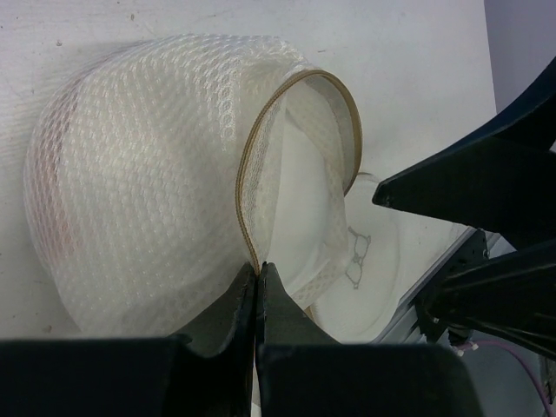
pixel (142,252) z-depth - 142 millimeters
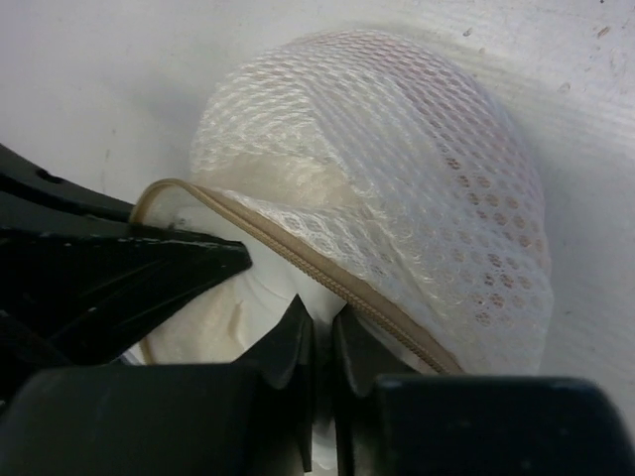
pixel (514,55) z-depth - 140 millimeters
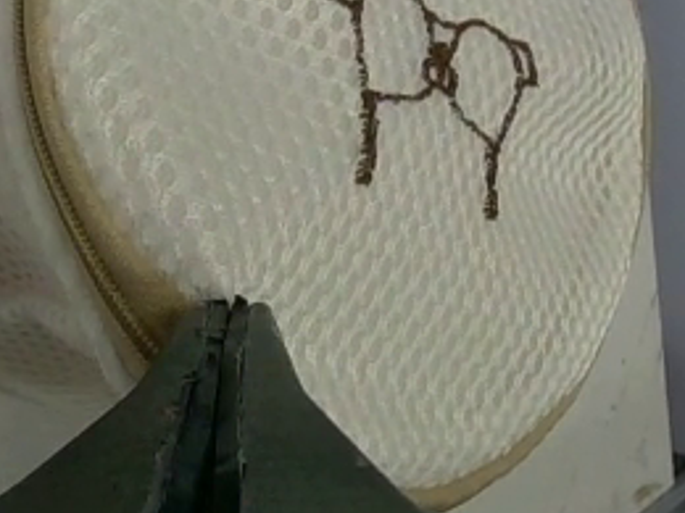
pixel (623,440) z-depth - 638 millimeters
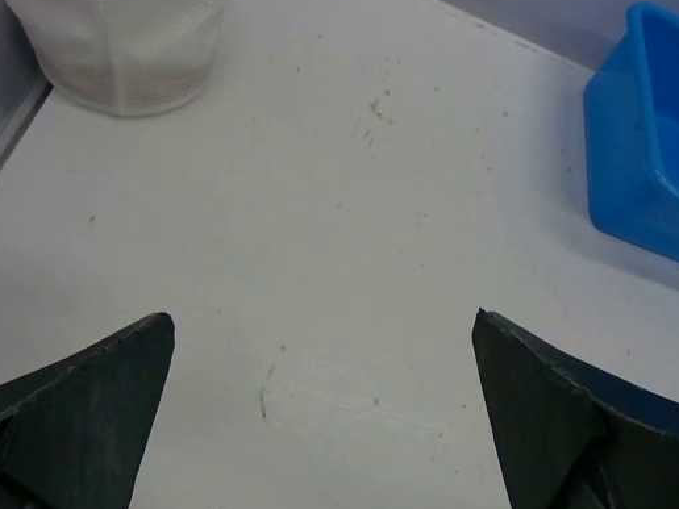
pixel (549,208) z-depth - 605 millimeters
